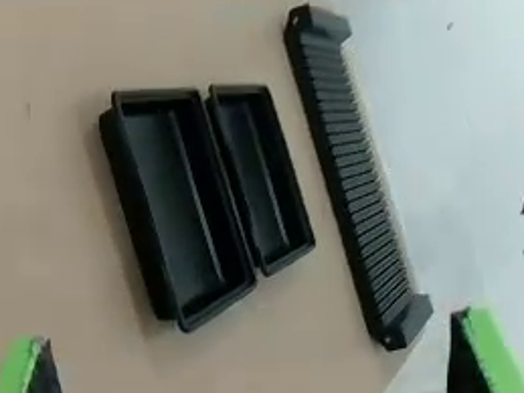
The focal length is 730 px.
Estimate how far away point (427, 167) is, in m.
2.127
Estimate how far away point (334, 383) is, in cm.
79.3
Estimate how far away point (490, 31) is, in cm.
203.9
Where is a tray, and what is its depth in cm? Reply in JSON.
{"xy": [166, 165], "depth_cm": 62.4}
